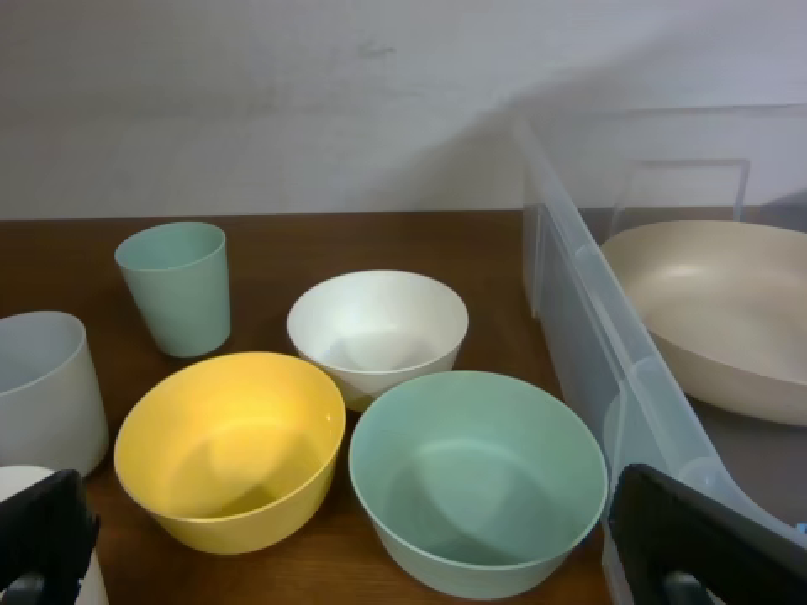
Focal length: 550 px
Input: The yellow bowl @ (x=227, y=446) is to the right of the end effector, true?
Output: no
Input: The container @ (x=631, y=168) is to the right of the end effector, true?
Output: yes
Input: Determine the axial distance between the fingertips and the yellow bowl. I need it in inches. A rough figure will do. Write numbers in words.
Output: seven inches
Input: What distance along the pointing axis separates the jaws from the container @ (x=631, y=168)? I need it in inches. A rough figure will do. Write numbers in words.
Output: fourteen inches
